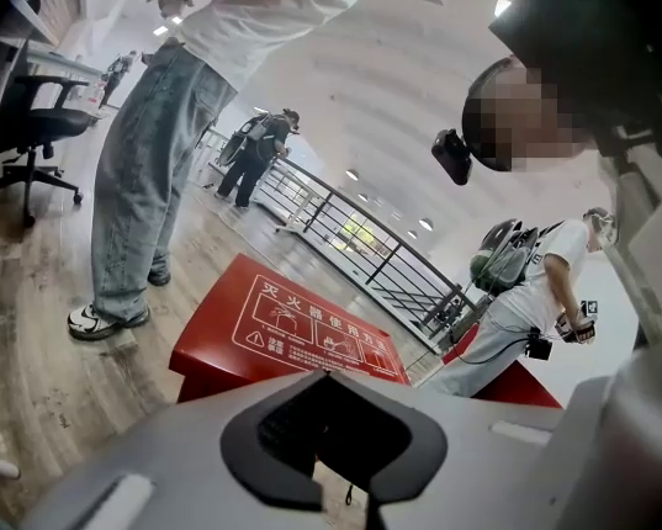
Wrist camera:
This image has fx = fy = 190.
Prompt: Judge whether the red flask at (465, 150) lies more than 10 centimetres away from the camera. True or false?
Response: can't see any red flask

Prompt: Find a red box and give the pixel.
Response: (290, 333)

